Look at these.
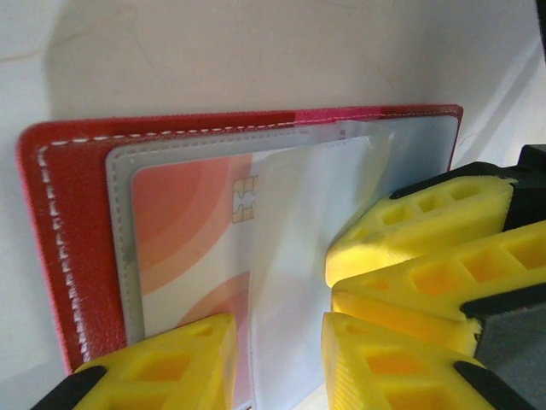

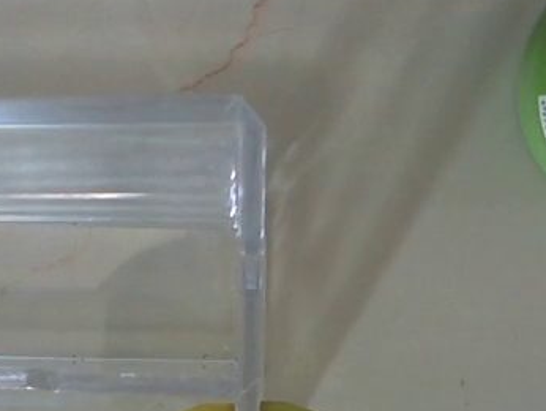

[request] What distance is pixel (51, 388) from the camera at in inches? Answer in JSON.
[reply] {"answer_in": 5.1}
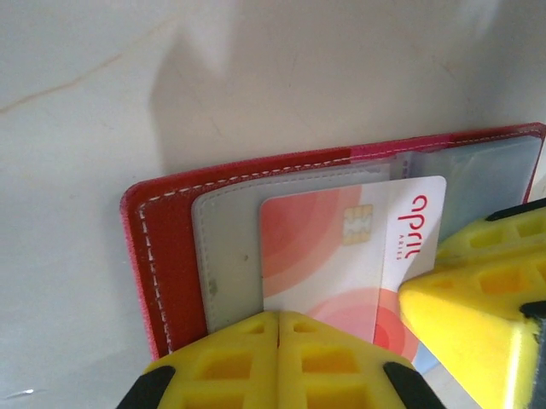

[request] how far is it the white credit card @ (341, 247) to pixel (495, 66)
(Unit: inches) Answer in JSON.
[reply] {"answer_in": 3.3}
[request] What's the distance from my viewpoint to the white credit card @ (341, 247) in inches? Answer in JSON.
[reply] {"answer_in": 3.6}
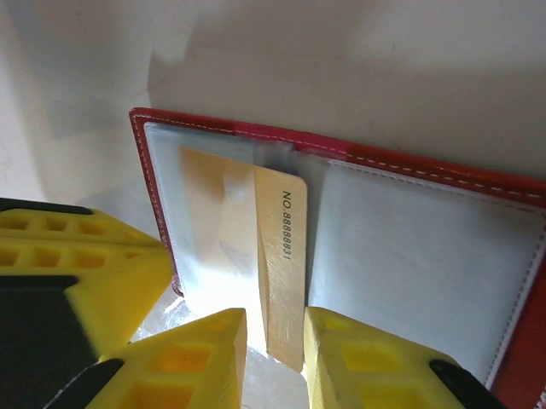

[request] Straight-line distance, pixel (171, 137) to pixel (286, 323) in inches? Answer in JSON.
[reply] {"answer_in": 3.2}
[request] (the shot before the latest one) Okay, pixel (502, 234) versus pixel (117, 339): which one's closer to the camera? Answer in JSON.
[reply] {"answer": "pixel (117, 339)"}
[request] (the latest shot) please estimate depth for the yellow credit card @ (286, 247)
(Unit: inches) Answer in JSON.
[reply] {"answer_in": 4.3}
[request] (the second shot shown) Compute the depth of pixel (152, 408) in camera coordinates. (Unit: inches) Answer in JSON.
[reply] {"answer_in": 5.1}
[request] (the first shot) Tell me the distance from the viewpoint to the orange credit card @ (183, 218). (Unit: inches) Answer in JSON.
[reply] {"answer_in": 2.9}
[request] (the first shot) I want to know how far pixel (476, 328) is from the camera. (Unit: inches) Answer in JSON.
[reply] {"answer_in": 2.7}
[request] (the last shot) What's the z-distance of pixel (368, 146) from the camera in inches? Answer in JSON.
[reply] {"answer_in": 3.3}
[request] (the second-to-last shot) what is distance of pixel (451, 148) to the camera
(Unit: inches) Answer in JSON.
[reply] {"answer_in": 4.3}
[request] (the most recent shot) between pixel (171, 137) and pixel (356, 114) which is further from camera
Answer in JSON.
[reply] {"answer": "pixel (171, 137)"}
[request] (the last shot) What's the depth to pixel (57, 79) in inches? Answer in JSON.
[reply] {"answer_in": 7.3}
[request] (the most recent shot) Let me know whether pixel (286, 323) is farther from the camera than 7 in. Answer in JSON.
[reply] {"answer": false}
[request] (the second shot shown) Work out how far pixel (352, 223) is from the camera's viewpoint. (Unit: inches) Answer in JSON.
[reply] {"answer_in": 5.0}
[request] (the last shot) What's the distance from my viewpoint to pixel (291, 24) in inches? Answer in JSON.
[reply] {"answer_in": 3.3}
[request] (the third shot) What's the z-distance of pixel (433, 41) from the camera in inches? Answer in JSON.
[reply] {"answer_in": 3.7}
